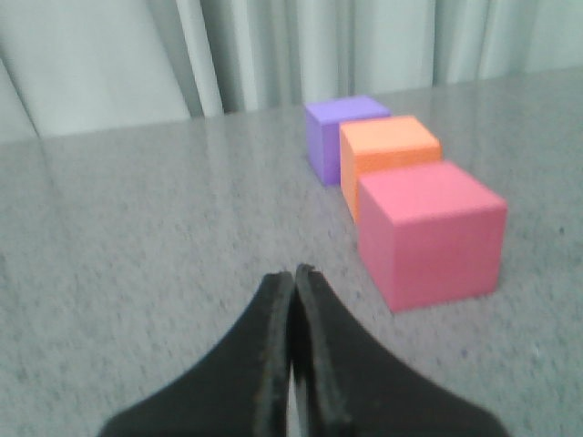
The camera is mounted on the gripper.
Question: What's the range from the camera to the orange cube located at 377,145?
a: 30.7 centimeters b: 14.5 centimeters
Answer: a

Question: the pink-red cube located at 432,223 how wide
a: 1.3 centimeters b: 2.4 centimeters c: 4.6 centimeters d: 8.8 centimeters
Answer: d

